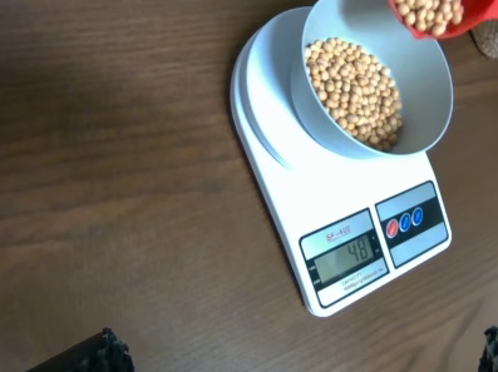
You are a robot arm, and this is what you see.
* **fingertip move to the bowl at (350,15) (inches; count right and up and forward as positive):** (1, 3, 10)
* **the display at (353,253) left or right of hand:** right
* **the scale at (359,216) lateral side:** right
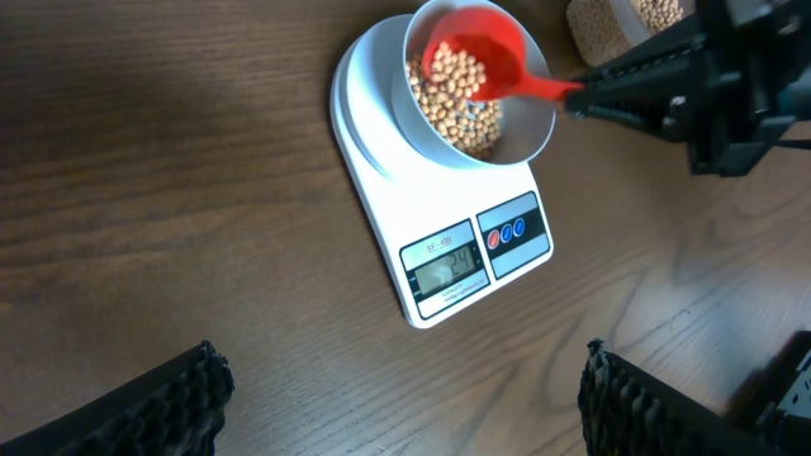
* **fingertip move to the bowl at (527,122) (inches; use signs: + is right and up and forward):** (3, 0, 9)
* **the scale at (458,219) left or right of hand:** right
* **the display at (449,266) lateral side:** right
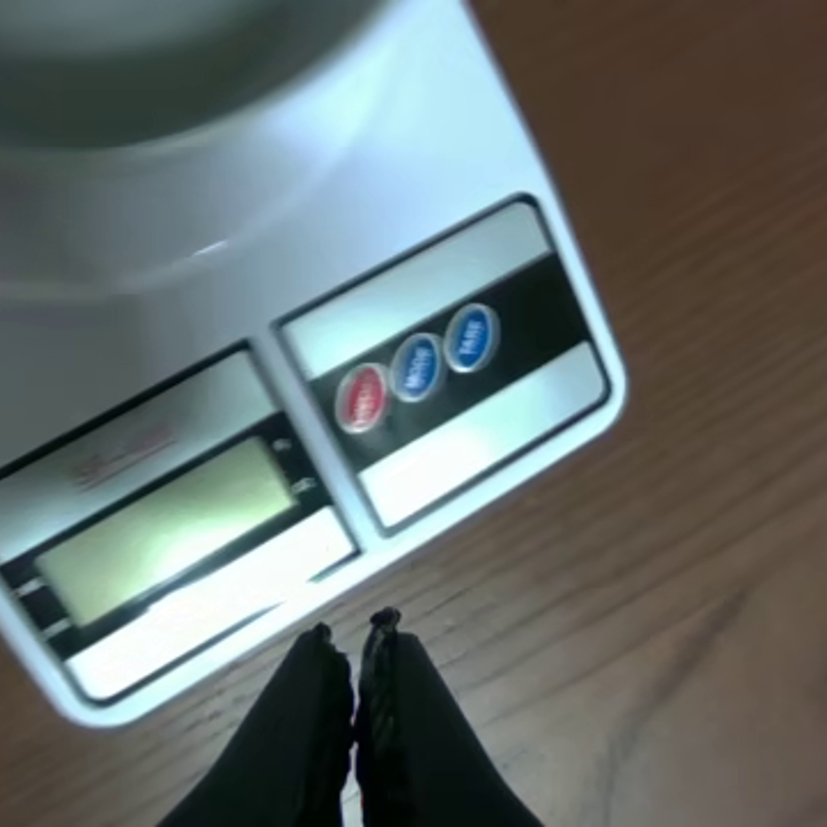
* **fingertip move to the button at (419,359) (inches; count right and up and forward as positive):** (1, 0, 3)
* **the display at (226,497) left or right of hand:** left
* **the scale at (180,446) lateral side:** left
